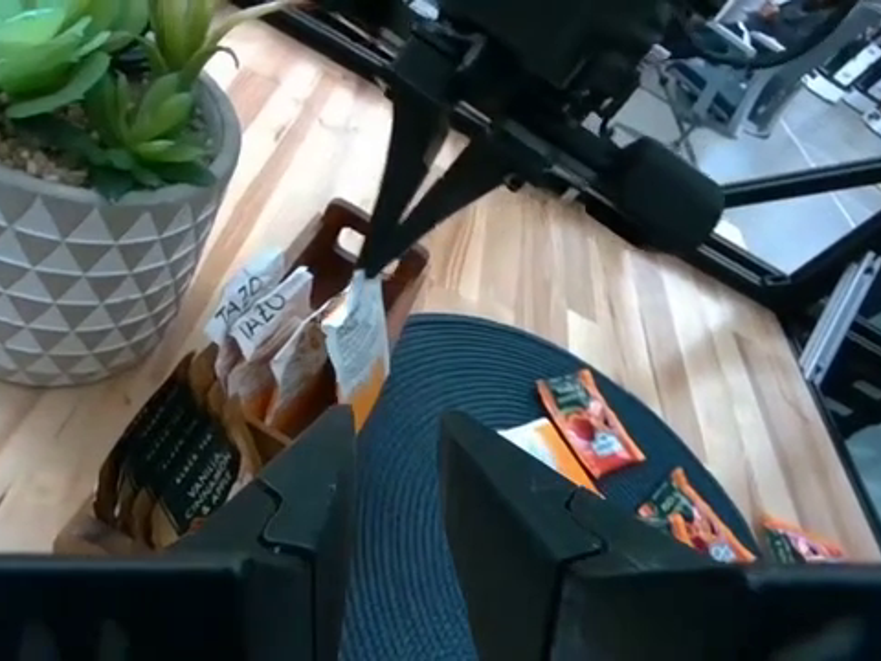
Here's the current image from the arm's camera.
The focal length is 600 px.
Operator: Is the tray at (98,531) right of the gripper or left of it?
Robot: left
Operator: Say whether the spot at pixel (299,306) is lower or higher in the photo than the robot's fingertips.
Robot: higher
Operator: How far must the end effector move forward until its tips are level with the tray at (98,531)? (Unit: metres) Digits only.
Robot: 0.064
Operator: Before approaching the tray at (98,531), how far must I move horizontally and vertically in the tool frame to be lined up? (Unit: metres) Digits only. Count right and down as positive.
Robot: [-0.095, 0.072]
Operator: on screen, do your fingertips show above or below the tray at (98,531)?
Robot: above
